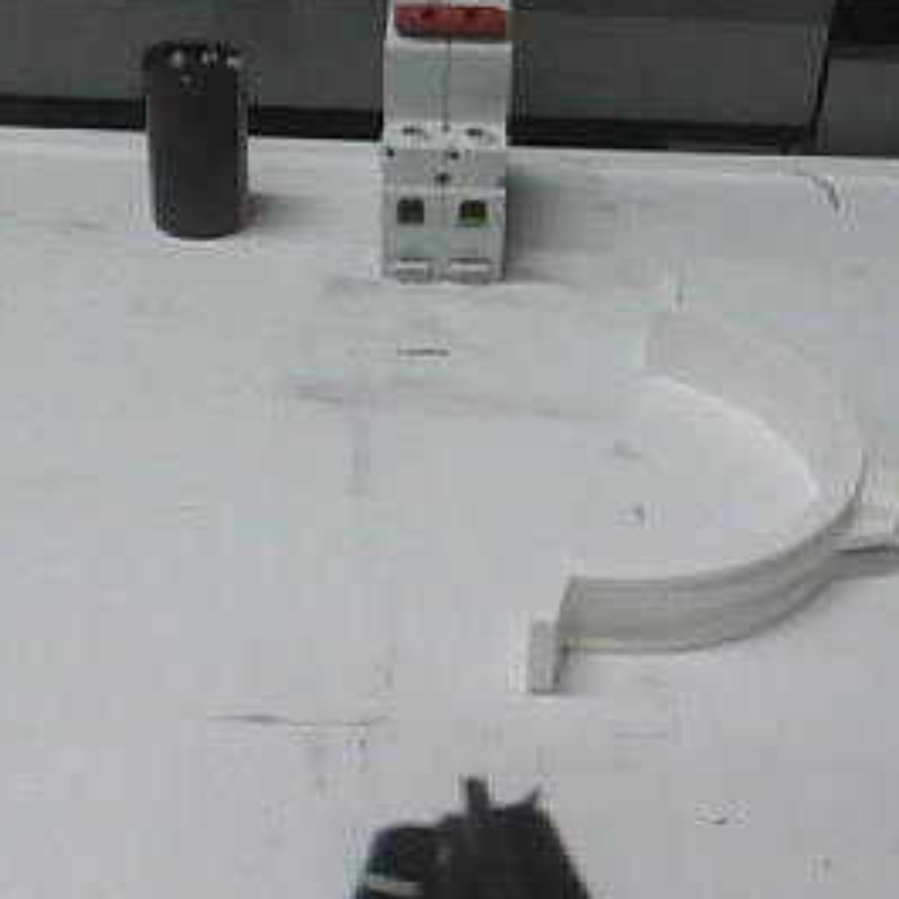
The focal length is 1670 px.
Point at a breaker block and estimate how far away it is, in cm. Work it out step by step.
Position in the image: (446, 137)
Edge pixels: (380, 131), (505, 135)
Size in the image = sqrt((505 - 380)^2 + (135 - 131)^2) = 125 px
Physical size: about 3.5 cm
Distance = focal length * physical size / size in the image = 1670 * 3.5 / 125 = 46.8 cm
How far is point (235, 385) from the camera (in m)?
0.439
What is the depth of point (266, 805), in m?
0.319
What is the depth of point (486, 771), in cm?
32.8
